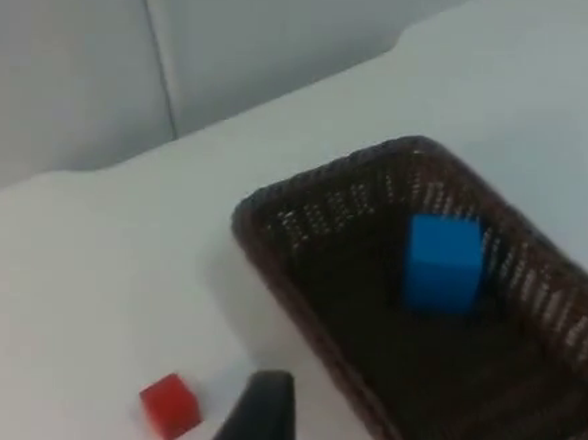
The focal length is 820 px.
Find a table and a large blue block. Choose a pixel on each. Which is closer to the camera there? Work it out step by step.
Table: pixel (15, 306), depth: about 65.2 cm
Large blue block: pixel (442, 261), depth: about 58.2 cm
Comparison: 58.2 < 65.2
Closer to the camera: large blue block
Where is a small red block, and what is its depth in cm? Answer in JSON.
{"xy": [168, 407], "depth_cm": 54.5}
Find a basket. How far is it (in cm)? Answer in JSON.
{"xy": [458, 333], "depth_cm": 60.3}
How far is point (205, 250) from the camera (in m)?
0.688
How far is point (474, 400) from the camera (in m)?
0.560
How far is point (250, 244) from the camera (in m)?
0.594
